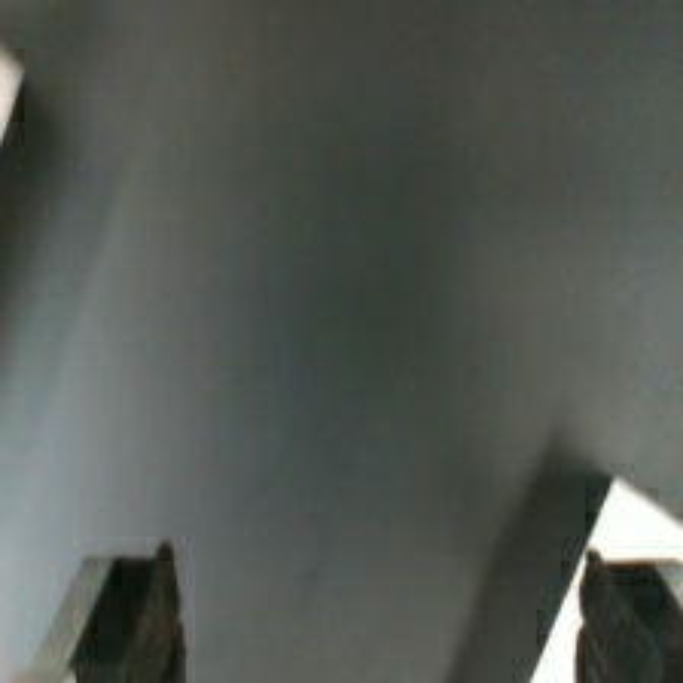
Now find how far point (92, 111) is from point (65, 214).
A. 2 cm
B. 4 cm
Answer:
A
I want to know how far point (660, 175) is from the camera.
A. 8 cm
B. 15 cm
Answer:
B
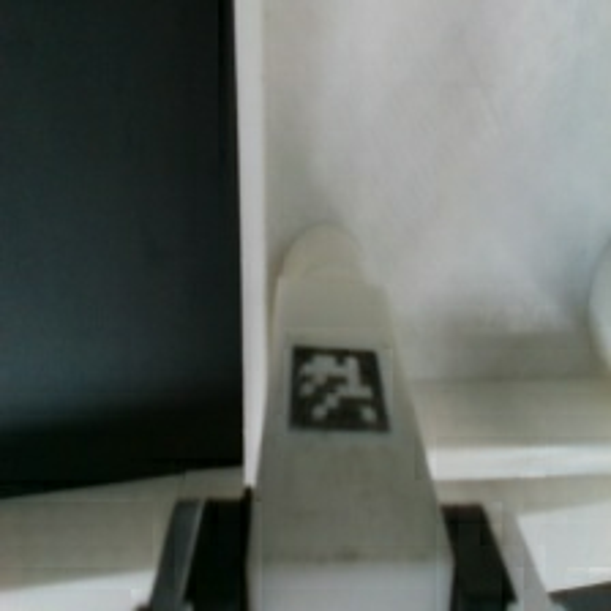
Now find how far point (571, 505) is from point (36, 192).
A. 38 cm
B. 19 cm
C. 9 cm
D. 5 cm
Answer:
B
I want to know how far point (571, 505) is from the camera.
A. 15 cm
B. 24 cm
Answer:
A
